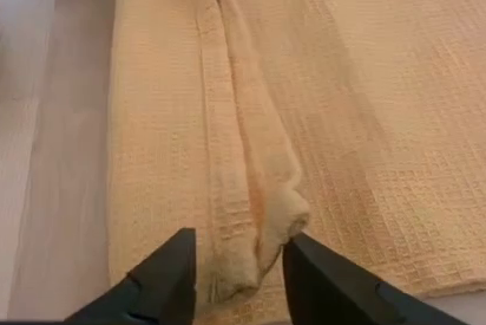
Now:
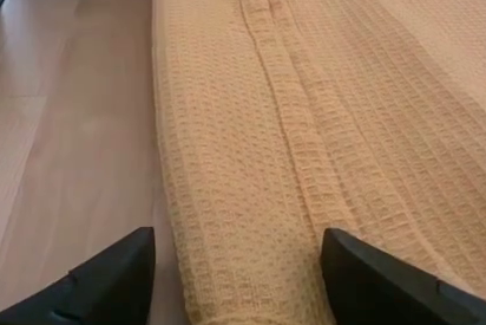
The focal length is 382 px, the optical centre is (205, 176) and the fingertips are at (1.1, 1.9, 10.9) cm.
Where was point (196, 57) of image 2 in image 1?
[146, 61]
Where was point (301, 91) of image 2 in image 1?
[233, 93]
